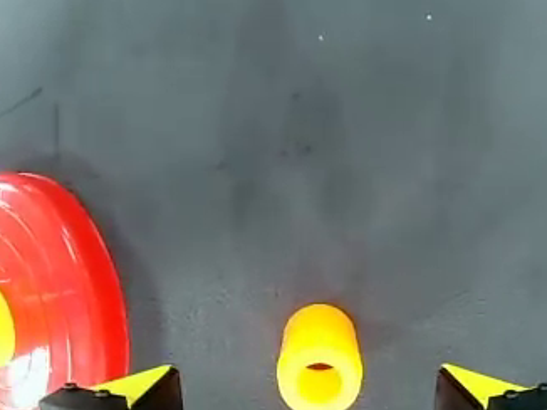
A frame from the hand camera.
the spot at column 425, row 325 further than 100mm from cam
yes
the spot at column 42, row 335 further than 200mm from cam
no
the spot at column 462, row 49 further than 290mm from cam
no
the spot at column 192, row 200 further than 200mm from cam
no
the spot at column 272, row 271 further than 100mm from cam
yes
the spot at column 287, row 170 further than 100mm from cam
yes
